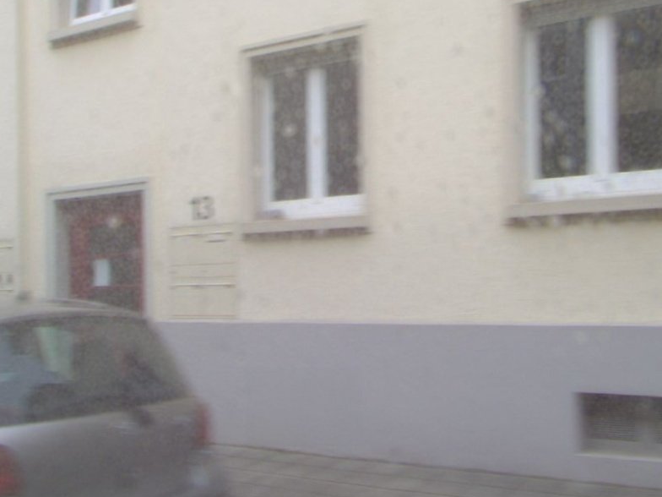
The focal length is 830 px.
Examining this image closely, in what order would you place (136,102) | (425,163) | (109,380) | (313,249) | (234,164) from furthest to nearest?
(136,102) > (234,164) > (313,249) > (425,163) > (109,380)

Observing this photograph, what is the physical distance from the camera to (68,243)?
28.9 ft

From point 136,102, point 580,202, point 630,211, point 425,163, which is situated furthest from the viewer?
point 136,102

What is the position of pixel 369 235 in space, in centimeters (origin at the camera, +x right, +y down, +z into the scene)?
(31, -10, 655)

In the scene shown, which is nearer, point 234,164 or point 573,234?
point 573,234

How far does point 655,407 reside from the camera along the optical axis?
18.2ft

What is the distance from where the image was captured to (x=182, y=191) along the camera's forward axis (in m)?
7.62

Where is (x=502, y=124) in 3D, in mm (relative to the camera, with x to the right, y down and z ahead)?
(1236, -849, 6022)

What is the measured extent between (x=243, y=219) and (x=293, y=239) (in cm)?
57

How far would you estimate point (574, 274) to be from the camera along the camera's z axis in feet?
18.7

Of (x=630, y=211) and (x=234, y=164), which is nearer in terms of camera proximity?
(x=630, y=211)

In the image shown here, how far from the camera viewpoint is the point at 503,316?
5.96 meters

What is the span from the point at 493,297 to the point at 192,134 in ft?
10.4

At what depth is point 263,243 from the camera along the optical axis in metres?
7.11

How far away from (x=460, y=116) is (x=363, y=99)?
798 mm

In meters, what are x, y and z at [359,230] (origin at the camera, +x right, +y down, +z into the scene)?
(0.22, -0.14, 6.59)

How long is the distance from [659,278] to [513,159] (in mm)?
1283

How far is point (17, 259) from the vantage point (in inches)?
347

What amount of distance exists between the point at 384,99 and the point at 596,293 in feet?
7.15

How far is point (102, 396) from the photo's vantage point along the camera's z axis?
132 inches

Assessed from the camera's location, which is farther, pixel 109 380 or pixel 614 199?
pixel 614 199

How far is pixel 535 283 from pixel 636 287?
26.7 inches

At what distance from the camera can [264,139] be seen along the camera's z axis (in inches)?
288
